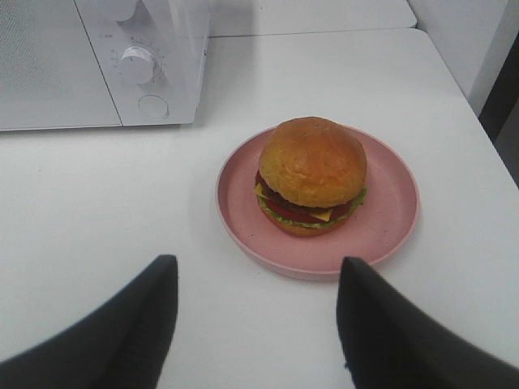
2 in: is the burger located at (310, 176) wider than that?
yes
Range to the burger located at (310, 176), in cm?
34.1 cm
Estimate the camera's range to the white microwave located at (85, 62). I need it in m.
0.438 m
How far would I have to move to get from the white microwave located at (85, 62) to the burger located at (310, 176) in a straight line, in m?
0.277 m
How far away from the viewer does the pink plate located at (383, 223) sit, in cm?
40.5 cm
